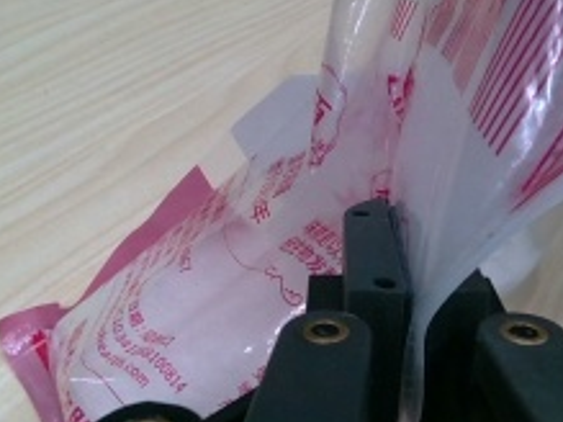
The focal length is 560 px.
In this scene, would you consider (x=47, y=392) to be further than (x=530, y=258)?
No

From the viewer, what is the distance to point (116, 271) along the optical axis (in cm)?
21.5

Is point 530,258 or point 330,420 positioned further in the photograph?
point 530,258

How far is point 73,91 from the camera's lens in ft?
0.94

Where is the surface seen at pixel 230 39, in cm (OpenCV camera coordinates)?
(-2.8, -9.7, 32.8)

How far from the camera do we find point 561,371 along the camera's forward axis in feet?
0.21

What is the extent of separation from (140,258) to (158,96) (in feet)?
0.34

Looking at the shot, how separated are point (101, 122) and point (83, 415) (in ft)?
0.47

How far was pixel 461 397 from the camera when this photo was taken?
0.08 m

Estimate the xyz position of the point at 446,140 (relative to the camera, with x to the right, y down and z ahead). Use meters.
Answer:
(0.026, -0.011, 0.087)

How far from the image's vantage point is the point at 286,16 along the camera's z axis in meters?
0.35

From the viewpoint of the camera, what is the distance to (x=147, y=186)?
0.25 meters

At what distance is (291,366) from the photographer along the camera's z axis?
69 mm

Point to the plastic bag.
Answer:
[304, 248]

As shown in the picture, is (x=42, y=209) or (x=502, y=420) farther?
(x=42, y=209)

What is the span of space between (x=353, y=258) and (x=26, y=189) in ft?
0.62

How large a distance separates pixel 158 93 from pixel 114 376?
0.16m

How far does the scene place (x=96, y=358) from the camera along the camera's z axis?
18.3 cm
